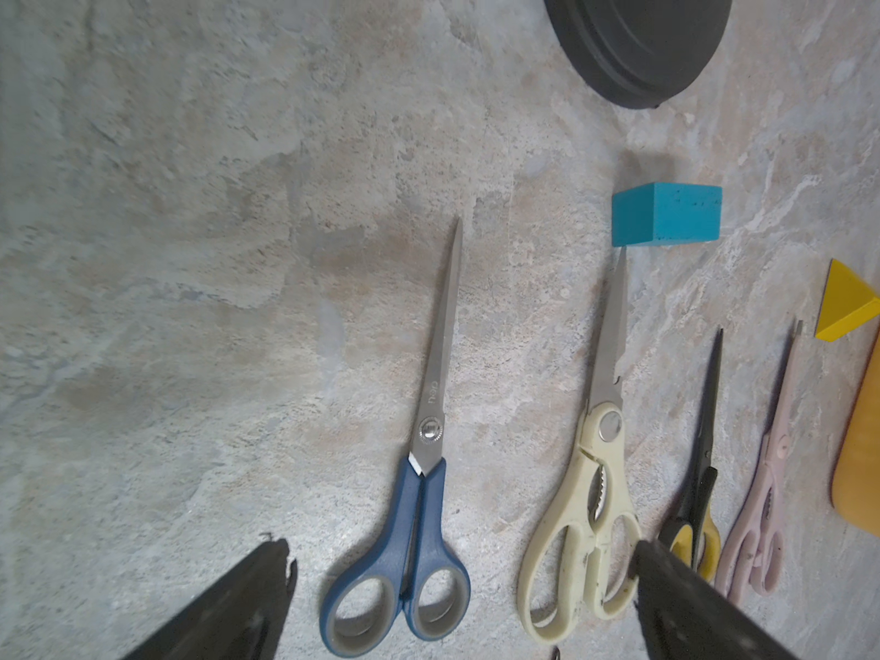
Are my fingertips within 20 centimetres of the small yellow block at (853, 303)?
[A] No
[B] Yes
A
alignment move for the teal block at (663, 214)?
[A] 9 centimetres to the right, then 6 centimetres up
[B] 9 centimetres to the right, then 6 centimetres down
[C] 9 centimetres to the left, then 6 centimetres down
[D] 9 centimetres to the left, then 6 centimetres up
A
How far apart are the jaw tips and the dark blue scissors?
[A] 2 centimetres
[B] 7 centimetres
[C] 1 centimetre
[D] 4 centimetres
B
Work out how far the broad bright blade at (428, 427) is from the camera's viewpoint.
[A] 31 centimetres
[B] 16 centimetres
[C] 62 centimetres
B
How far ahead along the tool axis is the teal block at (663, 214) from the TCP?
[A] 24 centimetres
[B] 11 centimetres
B
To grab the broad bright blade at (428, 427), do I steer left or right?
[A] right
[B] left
B
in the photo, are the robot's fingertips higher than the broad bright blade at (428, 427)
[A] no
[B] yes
A
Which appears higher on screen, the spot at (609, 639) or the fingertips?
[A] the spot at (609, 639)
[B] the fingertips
B
